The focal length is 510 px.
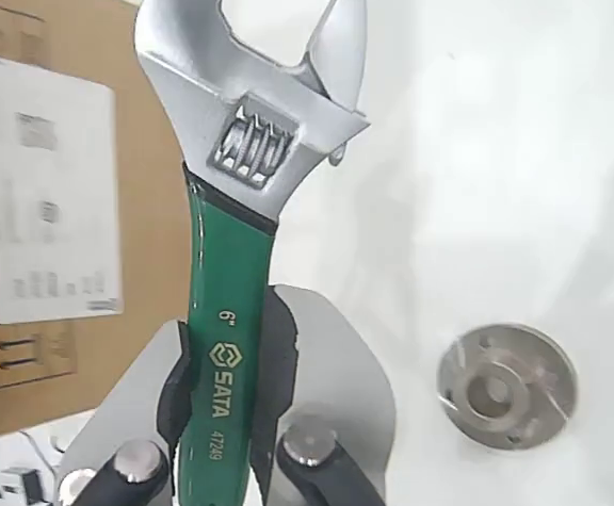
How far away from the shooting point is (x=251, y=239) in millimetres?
114

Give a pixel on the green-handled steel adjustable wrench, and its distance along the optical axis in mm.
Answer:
(251,104), 108 mm

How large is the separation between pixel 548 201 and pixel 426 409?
108mm

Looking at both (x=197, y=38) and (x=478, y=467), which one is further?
(x=478, y=467)

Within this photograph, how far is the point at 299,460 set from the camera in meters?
0.080

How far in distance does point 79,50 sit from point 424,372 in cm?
25.3

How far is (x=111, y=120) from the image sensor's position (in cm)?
29.6

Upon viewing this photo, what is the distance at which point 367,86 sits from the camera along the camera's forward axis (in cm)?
26.8

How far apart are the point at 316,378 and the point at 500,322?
0.522ft

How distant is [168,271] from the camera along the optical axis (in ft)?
1.064

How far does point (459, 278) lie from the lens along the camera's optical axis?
24.2 centimetres

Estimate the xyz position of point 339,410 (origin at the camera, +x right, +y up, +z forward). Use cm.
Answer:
(0.5, -2.8, 9.2)

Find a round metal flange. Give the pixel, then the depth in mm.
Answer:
[504,386], 214 mm

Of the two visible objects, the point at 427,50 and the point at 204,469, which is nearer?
the point at 204,469

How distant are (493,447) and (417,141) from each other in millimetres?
145

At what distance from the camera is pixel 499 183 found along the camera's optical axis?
23.2cm

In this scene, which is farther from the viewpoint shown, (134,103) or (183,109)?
(134,103)

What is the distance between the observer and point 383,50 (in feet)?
0.861

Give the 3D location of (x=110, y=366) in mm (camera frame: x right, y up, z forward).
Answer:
(-118, -66, 286)
